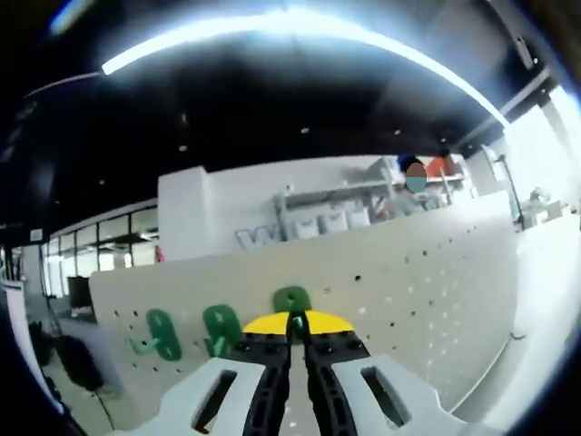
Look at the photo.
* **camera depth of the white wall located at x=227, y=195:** 2.6 metres
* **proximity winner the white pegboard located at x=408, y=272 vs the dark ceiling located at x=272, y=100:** the white pegboard
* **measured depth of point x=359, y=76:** 1.6 metres
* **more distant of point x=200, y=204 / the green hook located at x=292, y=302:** point x=200, y=204
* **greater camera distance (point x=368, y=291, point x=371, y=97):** point x=371, y=97
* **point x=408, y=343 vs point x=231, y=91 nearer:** point x=408, y=343
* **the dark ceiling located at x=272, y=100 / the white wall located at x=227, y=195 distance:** 1.4 metres
